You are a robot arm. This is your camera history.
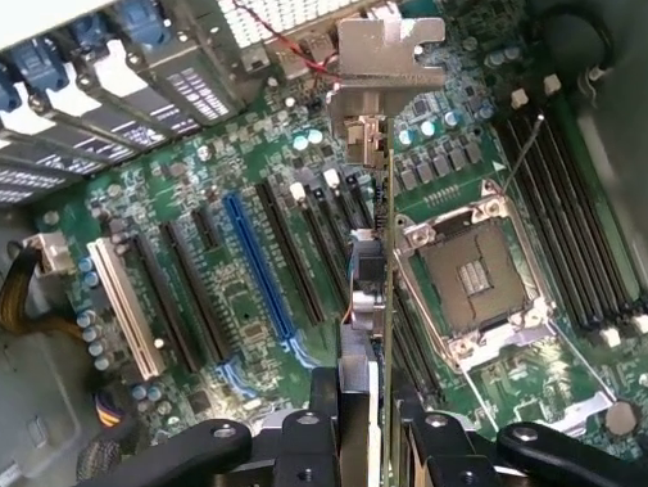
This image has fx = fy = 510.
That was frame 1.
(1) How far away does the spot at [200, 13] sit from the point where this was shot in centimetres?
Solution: 20.5
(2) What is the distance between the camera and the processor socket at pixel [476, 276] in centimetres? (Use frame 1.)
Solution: 30.1
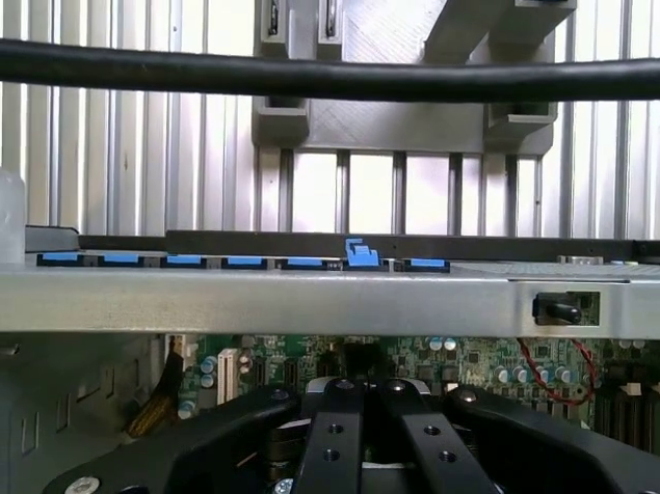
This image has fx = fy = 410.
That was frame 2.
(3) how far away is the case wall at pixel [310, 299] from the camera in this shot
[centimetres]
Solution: 11.3
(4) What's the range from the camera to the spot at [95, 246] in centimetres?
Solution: 27.2
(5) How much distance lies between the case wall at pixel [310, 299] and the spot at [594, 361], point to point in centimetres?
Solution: 24.6
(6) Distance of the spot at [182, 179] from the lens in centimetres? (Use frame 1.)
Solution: 30.2
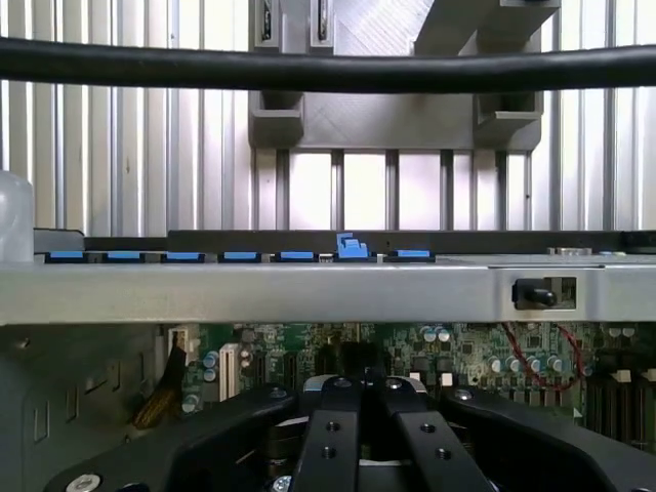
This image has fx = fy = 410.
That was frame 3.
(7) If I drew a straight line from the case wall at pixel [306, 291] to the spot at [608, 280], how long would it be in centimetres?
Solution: 9.1
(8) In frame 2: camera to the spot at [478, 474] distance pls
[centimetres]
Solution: 7.2
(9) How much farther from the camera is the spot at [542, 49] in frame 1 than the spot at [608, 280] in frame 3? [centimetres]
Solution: 17.7
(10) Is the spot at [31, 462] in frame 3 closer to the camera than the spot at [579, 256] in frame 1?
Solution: yep
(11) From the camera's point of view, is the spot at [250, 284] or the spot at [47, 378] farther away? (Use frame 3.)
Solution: spot at [47, 378]
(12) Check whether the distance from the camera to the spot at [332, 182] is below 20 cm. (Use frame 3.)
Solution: nope
